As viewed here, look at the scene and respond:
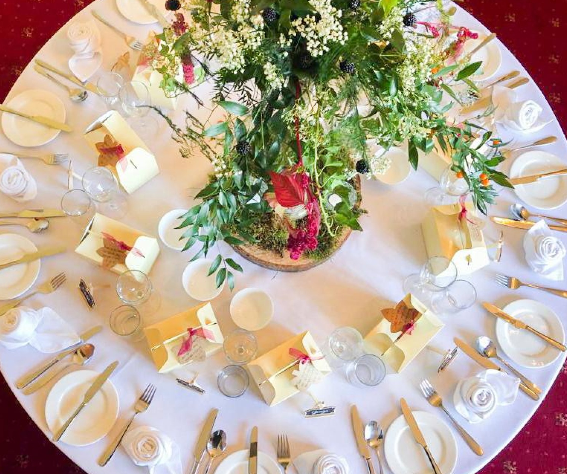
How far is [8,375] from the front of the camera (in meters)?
1.72

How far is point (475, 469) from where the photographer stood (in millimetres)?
1706

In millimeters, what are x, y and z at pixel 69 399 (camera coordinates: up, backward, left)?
(-524, -1699, 689)

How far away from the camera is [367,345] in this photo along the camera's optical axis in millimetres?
1808

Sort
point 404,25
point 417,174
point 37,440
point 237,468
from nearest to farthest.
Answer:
point 404,25
point 237,468
point 417,174
point 37,440

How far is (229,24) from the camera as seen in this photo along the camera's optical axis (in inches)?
50.5

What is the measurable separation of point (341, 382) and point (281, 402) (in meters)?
0.21

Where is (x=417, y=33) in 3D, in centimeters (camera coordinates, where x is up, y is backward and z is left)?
(50, -128, -32)

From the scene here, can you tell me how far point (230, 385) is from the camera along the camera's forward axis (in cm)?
177

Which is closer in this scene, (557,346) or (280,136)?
(280,136)

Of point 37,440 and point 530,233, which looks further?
point 37,440

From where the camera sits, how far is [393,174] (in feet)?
6.79

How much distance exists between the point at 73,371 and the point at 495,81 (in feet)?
6.47

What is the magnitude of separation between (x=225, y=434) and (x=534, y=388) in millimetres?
1042

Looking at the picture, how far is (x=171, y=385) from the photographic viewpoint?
1752 mm

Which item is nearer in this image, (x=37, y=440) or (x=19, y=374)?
(x=19, y=374)

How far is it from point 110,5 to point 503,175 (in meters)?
1.70

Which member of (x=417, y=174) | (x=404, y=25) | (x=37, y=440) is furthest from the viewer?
(x=37, y=440)

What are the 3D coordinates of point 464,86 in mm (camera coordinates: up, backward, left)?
(575, -2018, -693)

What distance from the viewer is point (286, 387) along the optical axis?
171cm

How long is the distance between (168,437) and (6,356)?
1.98 ft

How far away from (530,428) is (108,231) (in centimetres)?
241

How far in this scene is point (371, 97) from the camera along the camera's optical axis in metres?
1.36
